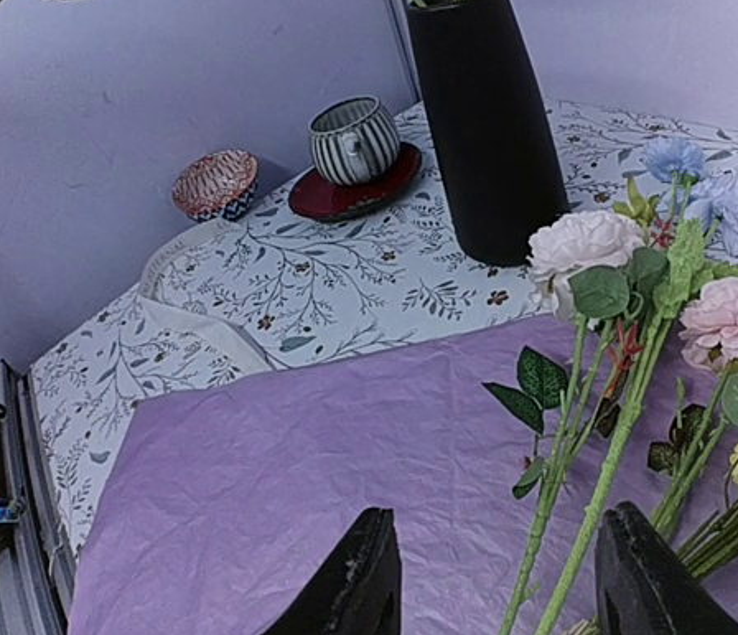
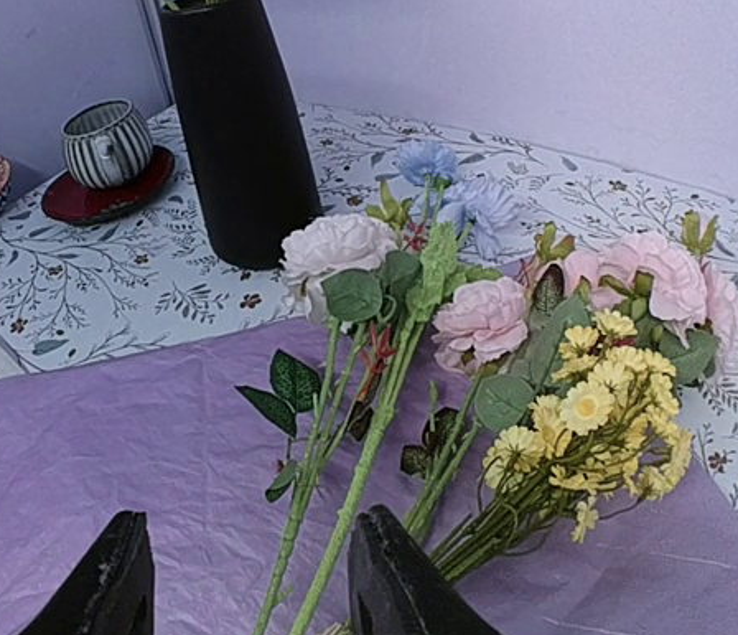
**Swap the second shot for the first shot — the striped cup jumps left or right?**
right

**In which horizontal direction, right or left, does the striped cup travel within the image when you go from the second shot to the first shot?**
right

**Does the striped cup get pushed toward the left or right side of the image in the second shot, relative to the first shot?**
left

